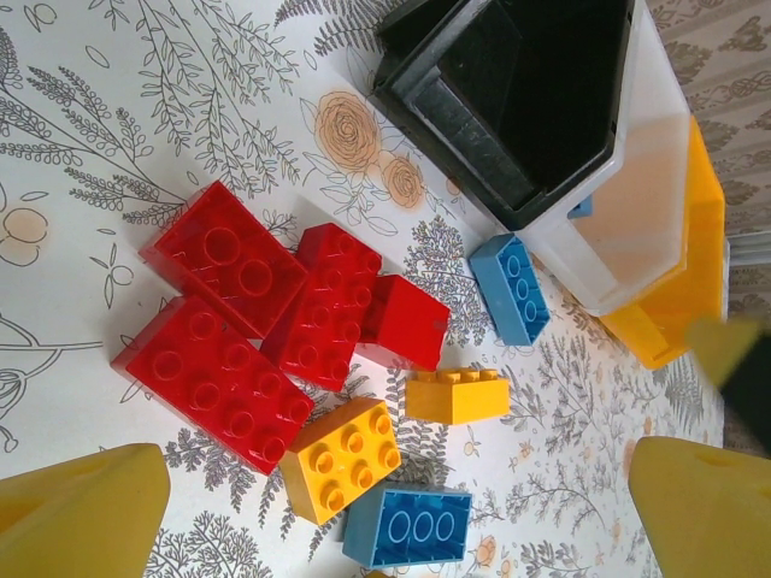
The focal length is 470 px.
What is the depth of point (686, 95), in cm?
59.5
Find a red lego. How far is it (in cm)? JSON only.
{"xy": [188, 355], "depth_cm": 15.0}
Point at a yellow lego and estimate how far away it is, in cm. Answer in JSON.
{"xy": [343, 452], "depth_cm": 19.0}
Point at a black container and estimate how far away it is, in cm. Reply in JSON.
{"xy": [501, 89], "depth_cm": 32.2}
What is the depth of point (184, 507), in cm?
16.4
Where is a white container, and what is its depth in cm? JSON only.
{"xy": [648, 198], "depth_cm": 35.6}
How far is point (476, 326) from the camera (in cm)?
28.9
